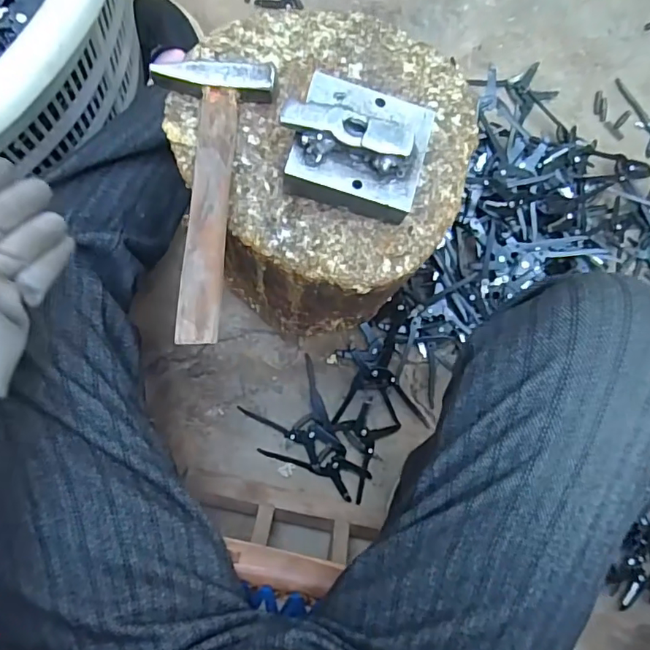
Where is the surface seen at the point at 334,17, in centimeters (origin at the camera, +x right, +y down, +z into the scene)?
(0.8, -25.1, 41.7)

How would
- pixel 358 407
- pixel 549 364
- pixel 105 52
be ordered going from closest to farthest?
1. pixel 549 364
2. pixel 105 52
3. pixel 358 407

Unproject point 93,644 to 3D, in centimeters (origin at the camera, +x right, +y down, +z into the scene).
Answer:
(-15.5, 21.4, 34.2)

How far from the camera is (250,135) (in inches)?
15.36

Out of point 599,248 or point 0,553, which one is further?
point 599,248

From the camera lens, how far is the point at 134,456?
38.0cm

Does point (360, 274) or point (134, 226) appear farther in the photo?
point (134, 226)

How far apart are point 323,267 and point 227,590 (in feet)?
0.84

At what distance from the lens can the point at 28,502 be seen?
13.85 inches

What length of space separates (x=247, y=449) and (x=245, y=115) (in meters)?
0.45

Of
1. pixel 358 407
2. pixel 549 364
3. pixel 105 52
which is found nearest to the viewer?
pixel 549 364

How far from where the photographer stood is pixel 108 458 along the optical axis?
37.8 centimetres

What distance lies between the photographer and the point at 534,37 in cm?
78.2

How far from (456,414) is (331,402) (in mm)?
342

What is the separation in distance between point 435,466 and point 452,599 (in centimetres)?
8.5

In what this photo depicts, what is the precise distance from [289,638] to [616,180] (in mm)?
718

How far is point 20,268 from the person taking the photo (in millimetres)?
304

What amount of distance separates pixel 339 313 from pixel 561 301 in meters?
0.26

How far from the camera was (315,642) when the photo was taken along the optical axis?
342mm

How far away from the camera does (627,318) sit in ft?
1.00

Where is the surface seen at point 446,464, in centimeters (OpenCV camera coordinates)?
(8.3, 9.5, 34.9)

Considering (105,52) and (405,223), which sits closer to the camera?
(405,223)

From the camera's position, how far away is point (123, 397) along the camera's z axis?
40.5 cm
